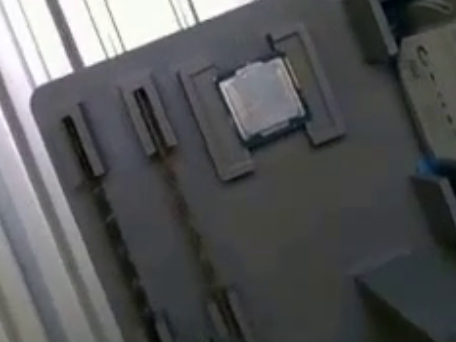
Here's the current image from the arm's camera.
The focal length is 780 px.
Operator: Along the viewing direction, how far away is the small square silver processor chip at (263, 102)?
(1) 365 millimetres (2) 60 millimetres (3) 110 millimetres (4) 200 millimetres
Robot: (1) 365 millimetres
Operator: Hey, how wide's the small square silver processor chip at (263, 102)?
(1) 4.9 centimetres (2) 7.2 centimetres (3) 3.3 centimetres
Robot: (3) 3.3 centimetres
